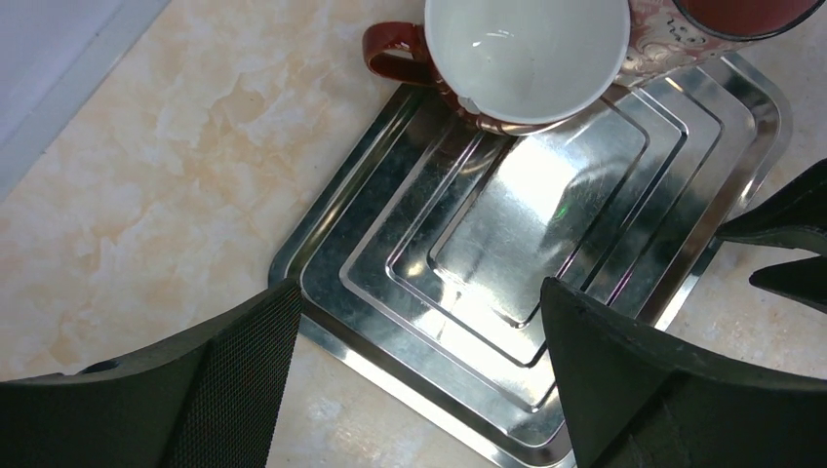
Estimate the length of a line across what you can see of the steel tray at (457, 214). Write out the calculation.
Real size ≈ 26.4 cm
Edges: (388, 104), (680, 305)
Size in pixels = √((680 - 388)² + (305 - 104)²) = 354 px
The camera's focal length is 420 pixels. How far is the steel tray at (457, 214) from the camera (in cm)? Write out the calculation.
Distance from the camera = focal length × real size / size in pixels = 420 × 26.4 / 354 = 31.3 cm
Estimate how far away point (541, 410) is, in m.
0.308
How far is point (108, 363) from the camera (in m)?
0.081
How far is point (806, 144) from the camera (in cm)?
33.1
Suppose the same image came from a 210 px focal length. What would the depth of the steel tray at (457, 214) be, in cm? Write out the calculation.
Distance from the camera = focal length × real size / size in pixels = 210 × 26.4 / 354 = 15.7 cm
